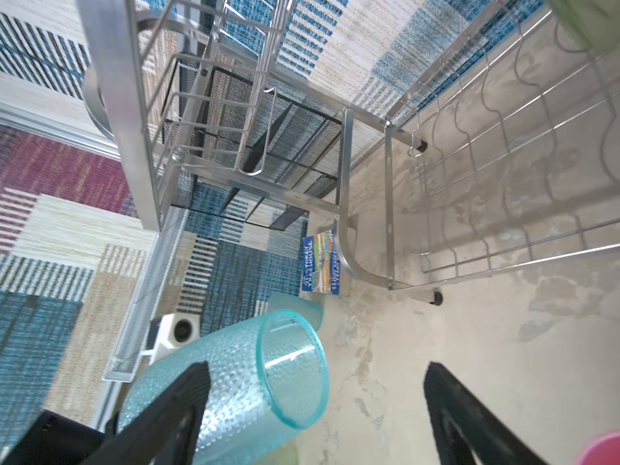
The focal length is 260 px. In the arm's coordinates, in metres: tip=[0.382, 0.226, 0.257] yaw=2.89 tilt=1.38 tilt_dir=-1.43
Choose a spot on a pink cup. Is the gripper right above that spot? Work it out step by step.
Pink cup: pixel (614, 444)
Spot straight below the gripper: (617, 410)
Error right in the picture ~ 0.024 m
Error up in the picture ~ -0.018 m
Picture right, in the arm's axes = (cos(yaw), sin(yaw)) = (cos(2.89), sin(2.89)) = (-0.969, 0.249)
Picture up, in the arm's axes = (-sin(yaw), cos(yaw)) = (-0.249, -0.969)
Move = error right * picture right + error up * picture up = 0.024 * (-0.969, 0.249) + (-0.018) * (-0.249, -0.969) = (-0.019, 0.023) m
New position = tip + move = (0.382, 0.226) + (-0.019, 0.023) = (0.363, 0.249) m
Distance to move = sqrt((-0.019)**2 + 0.023**2) = 0.030 m
Lined up (within 0.02 m)? 0.030 >= 0.02, so no
